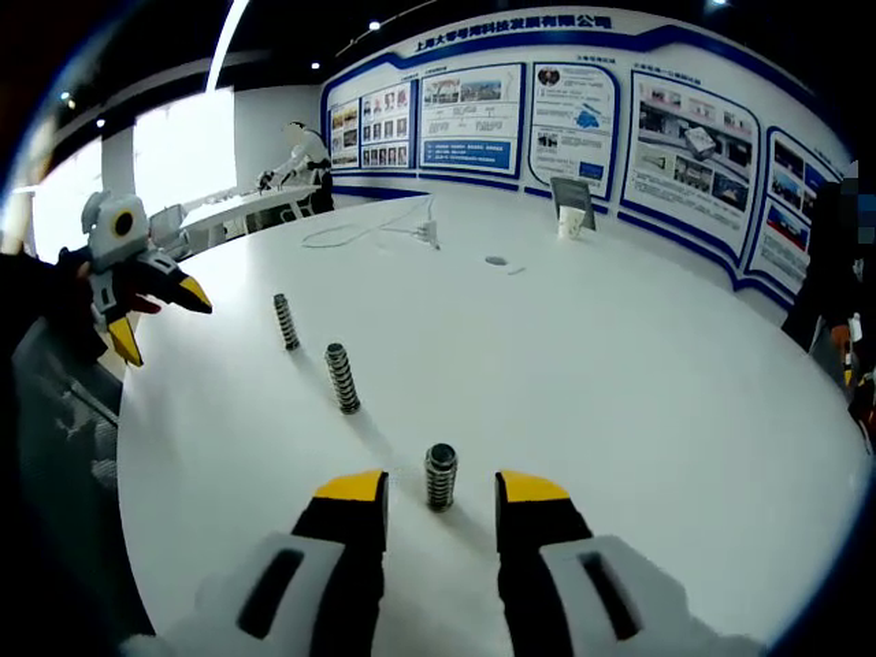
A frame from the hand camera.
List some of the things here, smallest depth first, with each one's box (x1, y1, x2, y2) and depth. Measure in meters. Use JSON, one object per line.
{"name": "metal spring", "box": [424, 443, 457, 512], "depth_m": 0.118}
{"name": "metal spring", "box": [326, 344, 361, 415], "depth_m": 0.178}
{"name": "metal spring", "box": [274, 294, 300, 350], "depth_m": 0.261}
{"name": "white paper cup", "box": [558, 205, 586, 240], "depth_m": 0.638}
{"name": "gray chair", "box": [550, 177, 597, 231], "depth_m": 1.106}

